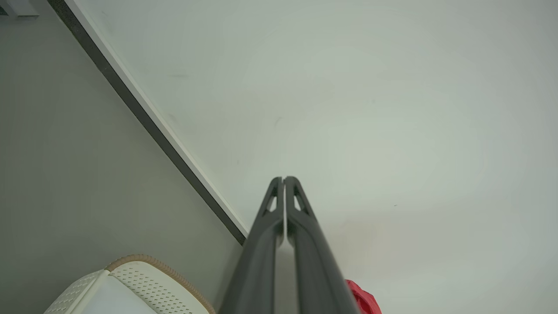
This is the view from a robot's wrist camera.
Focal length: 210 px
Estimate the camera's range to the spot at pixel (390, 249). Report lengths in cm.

78.0 centimeters.

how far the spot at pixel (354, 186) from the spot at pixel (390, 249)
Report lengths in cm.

33.5 centimeters.

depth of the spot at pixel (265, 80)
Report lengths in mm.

509 millimeters.

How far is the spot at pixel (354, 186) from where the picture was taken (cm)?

64.9 centimeters.

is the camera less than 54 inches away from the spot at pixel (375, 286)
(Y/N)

Y.

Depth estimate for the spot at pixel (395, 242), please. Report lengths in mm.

759 millimeters.

